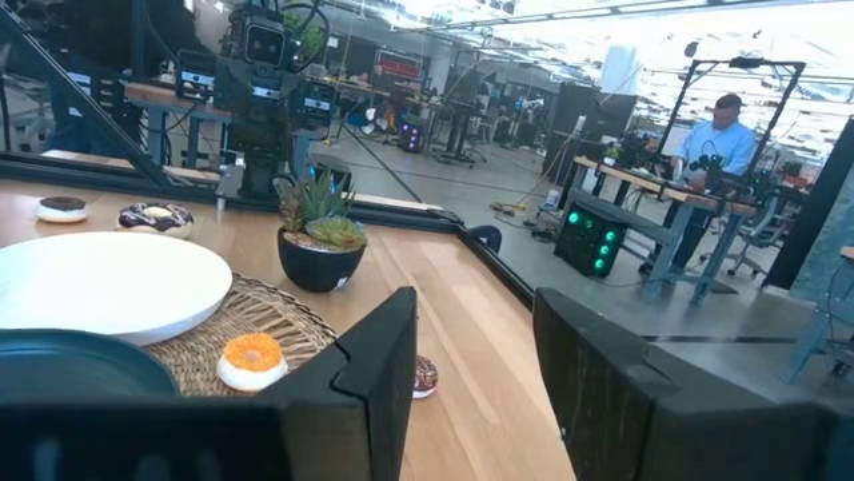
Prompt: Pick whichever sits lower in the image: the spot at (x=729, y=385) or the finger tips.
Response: the spot at (x=729, y=385)

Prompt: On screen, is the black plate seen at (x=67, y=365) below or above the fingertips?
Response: below

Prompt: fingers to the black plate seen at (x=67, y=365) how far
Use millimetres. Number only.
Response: 296

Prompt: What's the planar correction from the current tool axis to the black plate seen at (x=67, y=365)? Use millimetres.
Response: left 240 / down 115

